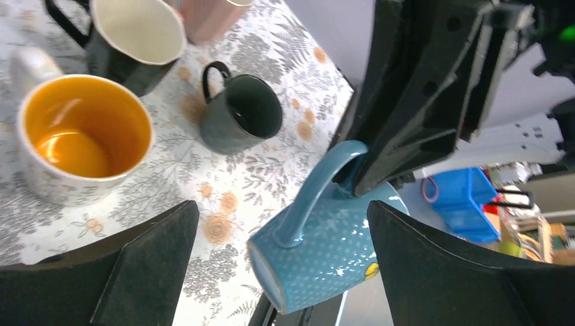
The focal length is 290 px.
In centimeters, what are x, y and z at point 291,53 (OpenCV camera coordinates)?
(0.6, -23.1, 60.0)

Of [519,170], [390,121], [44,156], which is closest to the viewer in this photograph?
[390,121]

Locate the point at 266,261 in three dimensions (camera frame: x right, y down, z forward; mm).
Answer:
(-14, 59, 181)

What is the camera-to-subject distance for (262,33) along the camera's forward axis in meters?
0.558

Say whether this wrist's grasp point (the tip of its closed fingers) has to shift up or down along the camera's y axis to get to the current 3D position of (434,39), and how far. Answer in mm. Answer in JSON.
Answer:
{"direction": "up", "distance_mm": 86}

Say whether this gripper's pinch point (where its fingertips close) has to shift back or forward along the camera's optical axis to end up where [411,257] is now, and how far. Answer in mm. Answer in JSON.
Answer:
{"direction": "back", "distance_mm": 51}

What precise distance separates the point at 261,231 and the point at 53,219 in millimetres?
229

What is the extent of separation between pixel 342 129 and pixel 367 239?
1.595 ft

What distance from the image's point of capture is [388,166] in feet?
0.633

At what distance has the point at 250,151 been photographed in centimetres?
46.5

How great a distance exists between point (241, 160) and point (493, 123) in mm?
658

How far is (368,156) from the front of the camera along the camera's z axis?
18.4cm

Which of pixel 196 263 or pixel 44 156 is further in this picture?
pixel 196 263

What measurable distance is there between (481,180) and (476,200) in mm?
77

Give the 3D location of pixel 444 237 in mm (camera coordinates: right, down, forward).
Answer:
(50, 23, 94)

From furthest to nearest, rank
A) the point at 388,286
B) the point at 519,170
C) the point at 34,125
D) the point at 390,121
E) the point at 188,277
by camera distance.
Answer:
the point at 519,170 → the point at 188,277 → the point at 34,125 → the point at 390,121 → the point at 388,286

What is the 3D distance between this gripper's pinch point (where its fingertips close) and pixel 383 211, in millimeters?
49

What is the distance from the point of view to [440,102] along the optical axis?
7.22 inches

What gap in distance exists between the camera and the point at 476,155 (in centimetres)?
43.9

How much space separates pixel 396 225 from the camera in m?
0.112

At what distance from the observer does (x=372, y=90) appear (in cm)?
18.8

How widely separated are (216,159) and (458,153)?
37.0 cm

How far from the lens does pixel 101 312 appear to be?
0.070m

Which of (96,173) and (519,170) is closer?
(96,173)

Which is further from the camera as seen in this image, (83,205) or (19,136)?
(83,205)

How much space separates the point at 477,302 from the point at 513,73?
0.775 metres

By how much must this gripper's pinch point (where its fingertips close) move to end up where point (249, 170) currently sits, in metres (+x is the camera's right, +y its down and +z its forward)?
(-0.059, -0.013, 0.304)
